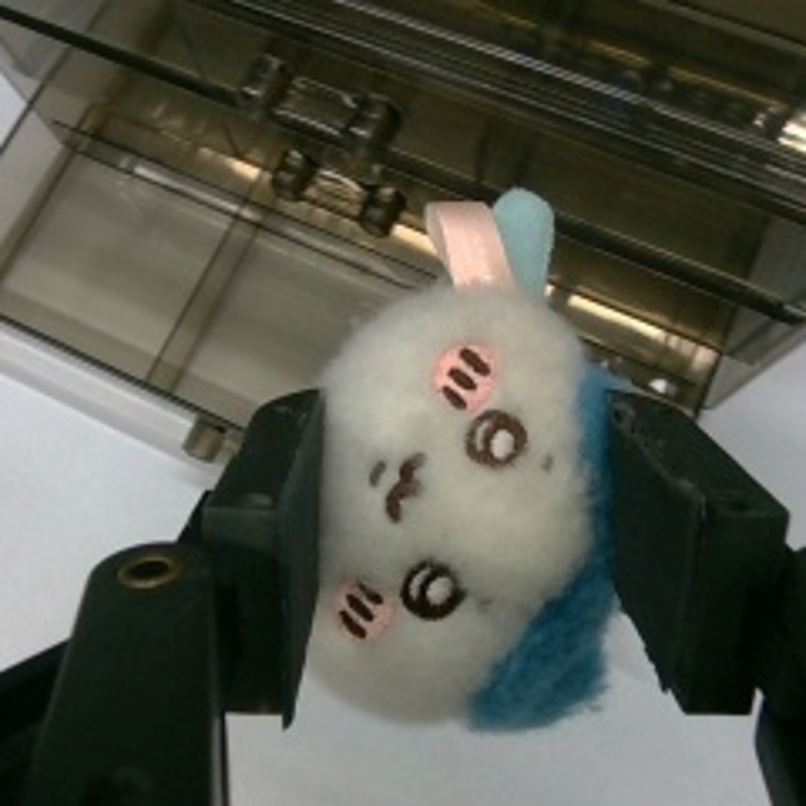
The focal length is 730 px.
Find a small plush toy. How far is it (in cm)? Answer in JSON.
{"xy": [471, 505], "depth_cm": 8.0}
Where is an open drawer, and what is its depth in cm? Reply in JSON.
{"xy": [109, 266], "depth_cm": 23.9}
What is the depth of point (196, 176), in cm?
22.8
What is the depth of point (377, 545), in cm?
8.9
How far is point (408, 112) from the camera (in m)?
0.149
